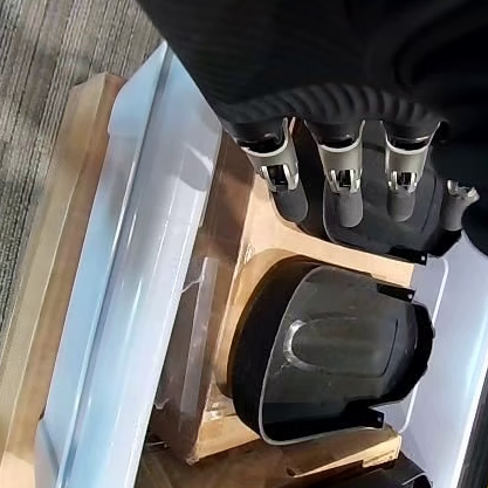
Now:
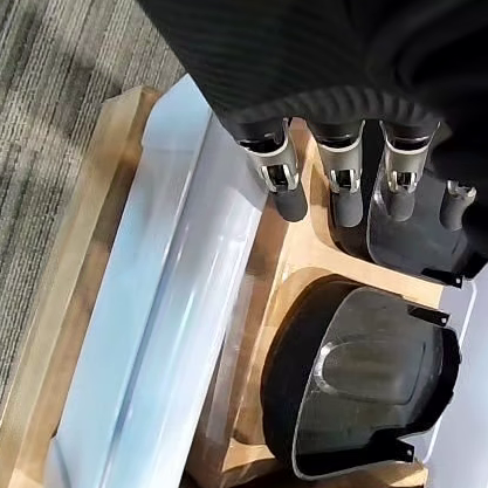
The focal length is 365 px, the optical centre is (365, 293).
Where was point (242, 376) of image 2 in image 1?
[211, 353]
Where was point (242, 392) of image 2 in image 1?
[212, 369]
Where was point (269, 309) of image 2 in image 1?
[234, 290]
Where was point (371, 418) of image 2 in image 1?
[344, 390]
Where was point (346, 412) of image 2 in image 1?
[318, 386]
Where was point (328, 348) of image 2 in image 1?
[296, 325]
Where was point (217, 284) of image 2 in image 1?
[165, 265]
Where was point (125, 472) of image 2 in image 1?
[91, 438]
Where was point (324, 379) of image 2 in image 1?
[294, 354]
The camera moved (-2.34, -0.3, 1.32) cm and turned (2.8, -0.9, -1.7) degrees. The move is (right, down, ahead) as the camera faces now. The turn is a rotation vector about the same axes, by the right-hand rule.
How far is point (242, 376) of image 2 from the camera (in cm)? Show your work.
Same point in image 1: (211, 353)
Lens distortion: small
Corrected for the turn = (211, 353) rotated by (-2.8, 0.9, 1.7) degrees = (214, 366)
Parallax in x = 214 − 242 = -28 px
Pixels from centre = 214 − 365 = -151 px
Depth = (focal length × move right − pixels from centre × move ahead) ÷ parallax = (365 × (-2.34) − (-151) × 1.32) ÷ (-28) = (-854.1 − (-199.32)) ÷ (-28) = -654.78 ÷ (-28) = 23.4 cm
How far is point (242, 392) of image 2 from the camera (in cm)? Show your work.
Same point in image 1: (212, 369)
Lens distortion: small
Corrected for the turn = (212, 369) rotated by (-2.8, 0.9, 1.7) degrees = (215, 383)
Parallax in x = 215 − 242 = -27 px
Pixels from centre = 215 − 365 = -150 px
Depth = (focal length × move right − pixels from centre × move ahead) ÷ parallax = (365 × (-2.34) − (-150) × 1.32) ÷ (-27) = (-854.1 − (-198)) ÷ (-27) = -656.1 ÷ (-27) = 24.3 cm
